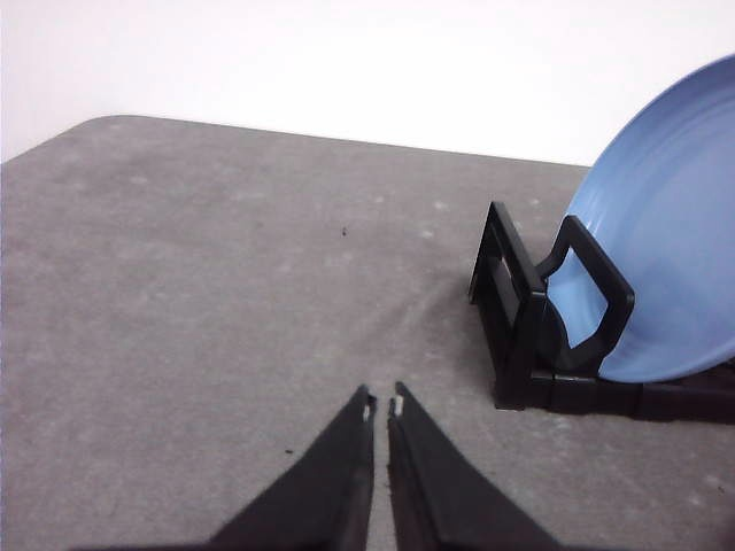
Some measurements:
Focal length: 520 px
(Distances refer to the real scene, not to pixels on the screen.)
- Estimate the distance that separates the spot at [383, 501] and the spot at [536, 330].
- 11.5 centimetres
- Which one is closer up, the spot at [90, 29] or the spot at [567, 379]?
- The spot at [567, 379]
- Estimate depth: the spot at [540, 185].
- 64.2 centimetres
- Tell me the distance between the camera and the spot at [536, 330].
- 27.4 centimetres
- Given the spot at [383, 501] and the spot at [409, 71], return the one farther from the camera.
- The spot at [409, 71]
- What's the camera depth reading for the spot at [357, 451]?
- 9.1 centimetres
